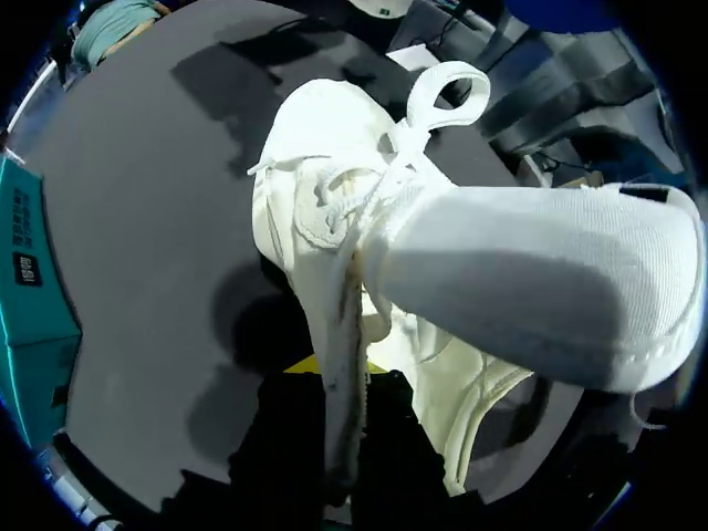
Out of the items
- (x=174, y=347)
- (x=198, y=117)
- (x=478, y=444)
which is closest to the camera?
(x=174, y=347)

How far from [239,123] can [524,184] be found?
869mm

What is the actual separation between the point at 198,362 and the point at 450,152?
0.39m

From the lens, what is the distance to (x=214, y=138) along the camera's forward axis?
203 mm

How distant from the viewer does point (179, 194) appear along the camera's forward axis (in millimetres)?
190

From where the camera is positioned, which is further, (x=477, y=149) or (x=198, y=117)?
(x=477, y=149)

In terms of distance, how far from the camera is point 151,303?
174 mm

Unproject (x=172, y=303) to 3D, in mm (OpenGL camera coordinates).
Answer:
(-170, -38, -180)

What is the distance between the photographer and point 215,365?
0.18 m

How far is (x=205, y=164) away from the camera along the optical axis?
7.83 inches

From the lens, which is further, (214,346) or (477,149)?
(477,149)

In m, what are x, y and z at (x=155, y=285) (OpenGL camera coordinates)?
(-0.192, -0.021, -0.177)

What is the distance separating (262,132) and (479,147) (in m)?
0.31

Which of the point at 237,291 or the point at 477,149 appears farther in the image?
the point at 477,149

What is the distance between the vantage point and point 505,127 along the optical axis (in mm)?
445

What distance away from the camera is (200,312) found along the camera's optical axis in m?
0.19

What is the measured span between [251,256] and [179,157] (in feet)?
0.49

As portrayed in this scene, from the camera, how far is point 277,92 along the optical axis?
0.733ft

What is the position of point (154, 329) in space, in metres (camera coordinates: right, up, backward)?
(-0.195, -0.065, -0.172)

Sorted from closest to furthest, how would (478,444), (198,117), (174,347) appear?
1. (174,347)
2. (198,117)
3. (478,444)

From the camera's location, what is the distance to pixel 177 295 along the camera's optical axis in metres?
0.18

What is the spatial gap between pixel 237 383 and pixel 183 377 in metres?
0.06

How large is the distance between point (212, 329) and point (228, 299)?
0.03 metres
